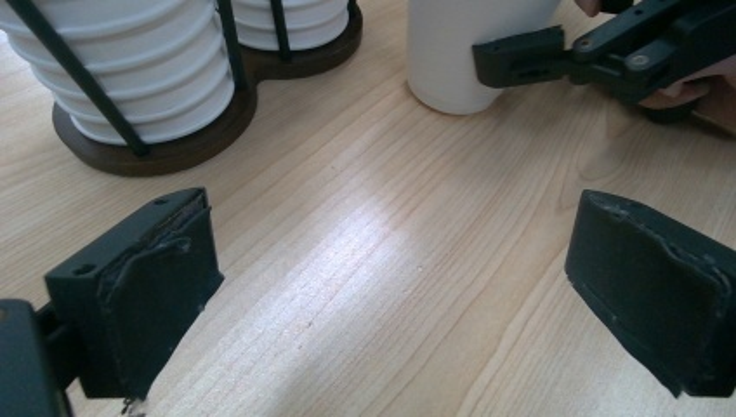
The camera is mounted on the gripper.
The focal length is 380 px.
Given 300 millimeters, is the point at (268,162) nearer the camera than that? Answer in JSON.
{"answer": true}

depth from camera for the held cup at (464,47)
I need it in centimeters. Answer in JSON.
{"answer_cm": 19.1}

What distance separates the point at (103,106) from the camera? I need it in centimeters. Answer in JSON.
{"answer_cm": 15.9}

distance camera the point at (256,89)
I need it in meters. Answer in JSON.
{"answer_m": 0.228}

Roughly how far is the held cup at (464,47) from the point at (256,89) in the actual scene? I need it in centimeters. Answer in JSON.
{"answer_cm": 12.3}

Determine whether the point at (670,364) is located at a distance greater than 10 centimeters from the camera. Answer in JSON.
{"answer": false}

